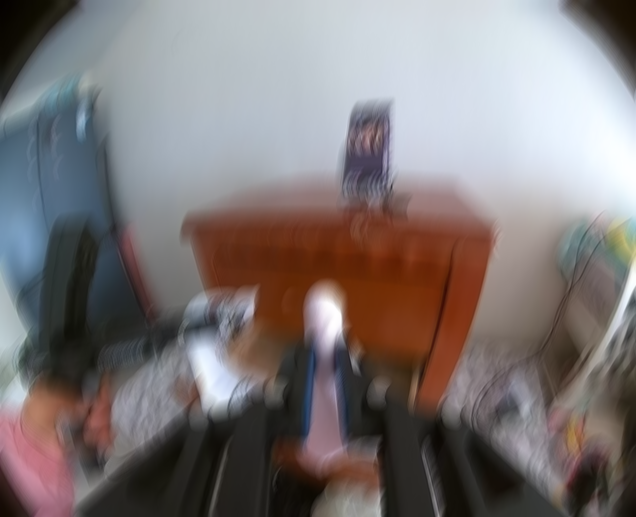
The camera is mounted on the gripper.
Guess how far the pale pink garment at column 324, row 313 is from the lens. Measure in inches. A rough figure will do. approx. 5in
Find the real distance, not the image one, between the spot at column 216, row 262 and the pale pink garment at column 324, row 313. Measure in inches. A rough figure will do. approx. 14in
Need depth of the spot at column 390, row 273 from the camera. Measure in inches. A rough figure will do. approx. 11in
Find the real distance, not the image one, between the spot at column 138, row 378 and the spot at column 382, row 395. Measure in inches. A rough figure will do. approx. 36in
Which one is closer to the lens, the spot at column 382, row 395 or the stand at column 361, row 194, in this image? the spot at column 382, row 395
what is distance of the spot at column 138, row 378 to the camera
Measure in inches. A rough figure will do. approx. 25in
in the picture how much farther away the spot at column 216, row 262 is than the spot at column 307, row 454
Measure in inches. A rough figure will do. approx. 11in
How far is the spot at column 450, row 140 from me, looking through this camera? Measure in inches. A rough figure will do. approx. 18in
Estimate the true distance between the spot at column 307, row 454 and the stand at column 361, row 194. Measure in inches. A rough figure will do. approx. 13in
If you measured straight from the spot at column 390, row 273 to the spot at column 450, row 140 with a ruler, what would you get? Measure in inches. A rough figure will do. approx. 17in
